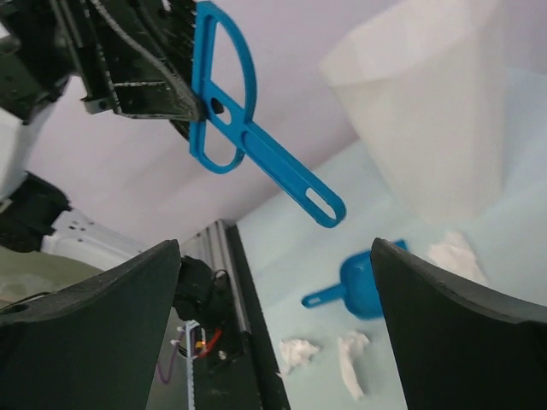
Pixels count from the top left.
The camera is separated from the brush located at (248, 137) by 198 millimetres.
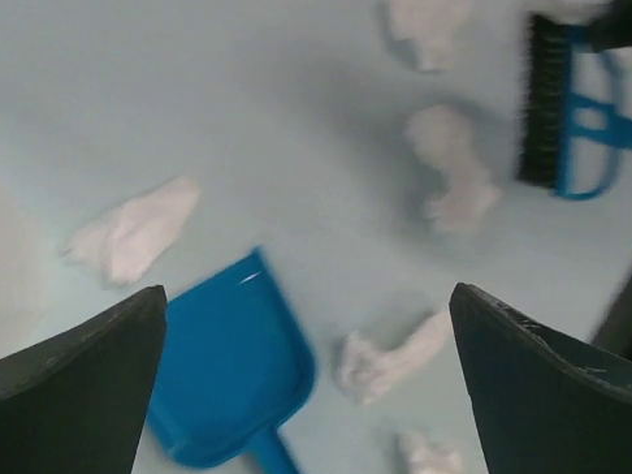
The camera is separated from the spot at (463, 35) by 446 millimetres.
